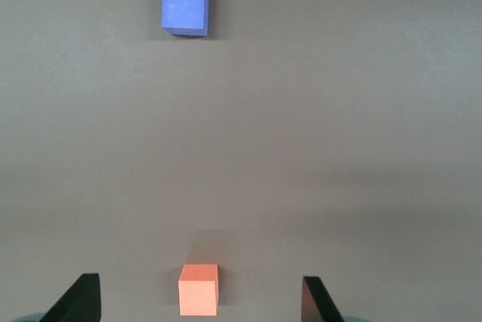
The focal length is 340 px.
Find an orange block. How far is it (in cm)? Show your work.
Location: (199, 290)
Edges: (198, 264), (198, 316)
Apparent span = 316 − 264 = 52 px
True span ≈ 8.3 cm
Distance from the camera = focal length × true span / apparent span = 340 × 8.3 / 52 = 54.3 cm
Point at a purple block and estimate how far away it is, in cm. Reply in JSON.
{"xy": [185, 9], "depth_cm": 47.7}
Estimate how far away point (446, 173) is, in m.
0.567
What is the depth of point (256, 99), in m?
0.557
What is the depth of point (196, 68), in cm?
55.0
